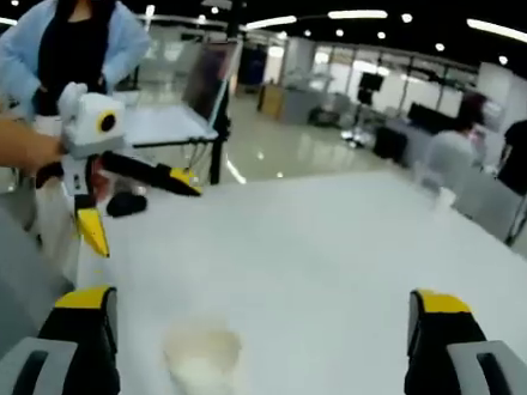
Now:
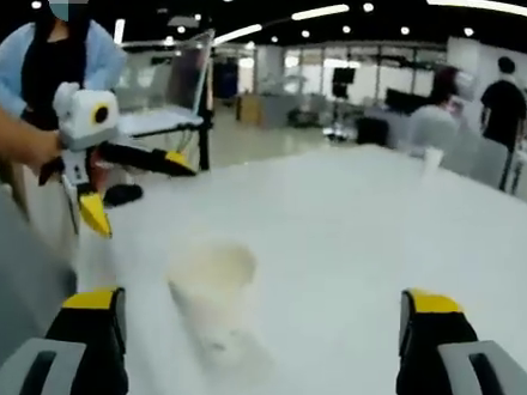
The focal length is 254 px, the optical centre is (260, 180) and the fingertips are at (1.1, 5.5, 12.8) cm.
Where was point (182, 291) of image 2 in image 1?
[173, 370]
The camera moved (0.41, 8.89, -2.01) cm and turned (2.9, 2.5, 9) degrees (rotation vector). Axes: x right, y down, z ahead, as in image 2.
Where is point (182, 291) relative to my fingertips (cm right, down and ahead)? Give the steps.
Same point in image 1: (173, 370)
Lens distortion: too large to triangulate
Estimated depth ≈ 16.3 cm
Right of the camera ≈ -5.5 cm
Down from the camera ≈ 8.0 cm
Offset = (right, down, depth) − fingertips = (-5.5, 8.0, 16.3) − (1.1, 5.5, 12.8) = (-6.6, 2.5, 3.5) cm
Between the fingers? no
